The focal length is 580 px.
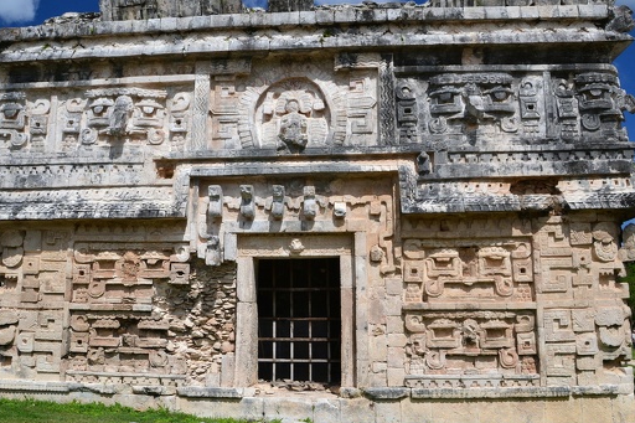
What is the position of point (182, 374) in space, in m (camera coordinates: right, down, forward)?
(-1.89, 2.28, 8.06)

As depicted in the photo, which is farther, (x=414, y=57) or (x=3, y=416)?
(x=414, y=57)

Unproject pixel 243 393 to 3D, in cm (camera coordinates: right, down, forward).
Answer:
(-101, 249, 786)

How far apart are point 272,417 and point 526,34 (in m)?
6.47

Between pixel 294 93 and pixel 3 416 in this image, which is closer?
pixel 3 416

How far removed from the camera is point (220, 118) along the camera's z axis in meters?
8.58

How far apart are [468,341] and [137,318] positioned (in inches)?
183

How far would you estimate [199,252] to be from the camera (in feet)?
26.9

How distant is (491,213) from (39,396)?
687cm

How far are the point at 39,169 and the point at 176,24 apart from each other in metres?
3.05

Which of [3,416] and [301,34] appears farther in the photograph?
[301,34]

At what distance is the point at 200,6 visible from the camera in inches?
345

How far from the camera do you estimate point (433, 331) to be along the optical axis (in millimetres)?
7900

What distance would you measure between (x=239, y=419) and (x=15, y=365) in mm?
3444

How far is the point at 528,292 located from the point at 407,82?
11.2 ft

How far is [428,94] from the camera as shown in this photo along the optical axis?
8.42m

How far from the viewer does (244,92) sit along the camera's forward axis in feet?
28.4

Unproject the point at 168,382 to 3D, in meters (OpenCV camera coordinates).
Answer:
(-2.09, 2.39, 8.02)

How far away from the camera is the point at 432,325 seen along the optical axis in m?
7.89

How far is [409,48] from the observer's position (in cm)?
844

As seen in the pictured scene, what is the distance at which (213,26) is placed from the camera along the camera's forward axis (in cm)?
858
